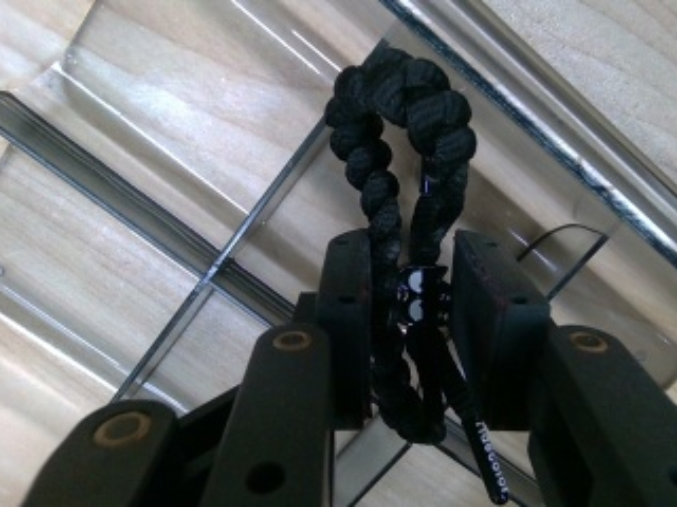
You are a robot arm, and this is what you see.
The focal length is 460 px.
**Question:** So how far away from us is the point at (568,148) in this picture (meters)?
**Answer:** Looks like 0.068 meters.

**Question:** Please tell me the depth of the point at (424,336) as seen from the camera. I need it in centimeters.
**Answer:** Maybe 9.7 centimeters.

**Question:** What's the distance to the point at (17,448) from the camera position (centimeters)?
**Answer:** It's 14.3 centimeters away.

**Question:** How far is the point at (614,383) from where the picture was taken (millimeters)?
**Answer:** Looks like 59 millimeters.

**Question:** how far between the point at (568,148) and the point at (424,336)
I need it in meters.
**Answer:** I'd say 0.048 meters.

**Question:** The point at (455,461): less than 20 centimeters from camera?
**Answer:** Yep.

